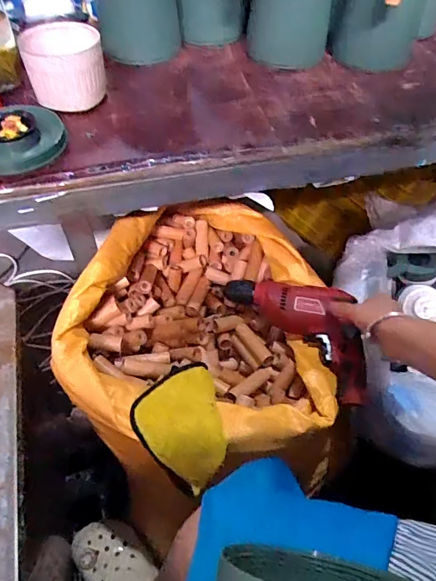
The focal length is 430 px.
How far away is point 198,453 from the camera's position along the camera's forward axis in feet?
1.66

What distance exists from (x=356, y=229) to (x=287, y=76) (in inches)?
21.99

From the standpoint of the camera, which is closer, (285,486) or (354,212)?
(285,486)

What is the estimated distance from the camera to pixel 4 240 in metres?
1.33

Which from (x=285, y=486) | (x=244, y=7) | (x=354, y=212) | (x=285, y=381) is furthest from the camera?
(x=354, y=212)

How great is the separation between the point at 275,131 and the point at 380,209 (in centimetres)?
44.7

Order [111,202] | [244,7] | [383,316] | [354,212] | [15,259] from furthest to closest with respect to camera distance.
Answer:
[15,259], [354,212], [244,7], [111,202], [383,316]

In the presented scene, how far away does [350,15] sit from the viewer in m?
0.83

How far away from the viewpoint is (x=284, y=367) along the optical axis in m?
0.66

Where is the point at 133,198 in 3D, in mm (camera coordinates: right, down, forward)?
(-111, -121, 570)

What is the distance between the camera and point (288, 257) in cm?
71.1

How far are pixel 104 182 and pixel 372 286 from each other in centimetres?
45.4

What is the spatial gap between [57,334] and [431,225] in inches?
23.38

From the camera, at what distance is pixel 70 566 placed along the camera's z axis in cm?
71.4

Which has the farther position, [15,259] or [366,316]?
[15,259]

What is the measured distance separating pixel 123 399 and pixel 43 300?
848 mm

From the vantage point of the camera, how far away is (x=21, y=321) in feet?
4.03

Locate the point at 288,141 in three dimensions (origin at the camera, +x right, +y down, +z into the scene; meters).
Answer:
(0.095, -0.200, 0.582)

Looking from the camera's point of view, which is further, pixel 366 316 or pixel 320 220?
pixel 320 220

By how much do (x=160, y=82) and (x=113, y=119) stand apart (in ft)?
0.44

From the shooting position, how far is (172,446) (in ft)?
1.67

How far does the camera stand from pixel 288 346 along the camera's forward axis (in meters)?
0.67

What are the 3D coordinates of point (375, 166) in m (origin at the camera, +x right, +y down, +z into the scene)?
(0.224, -0.176, 0.611)
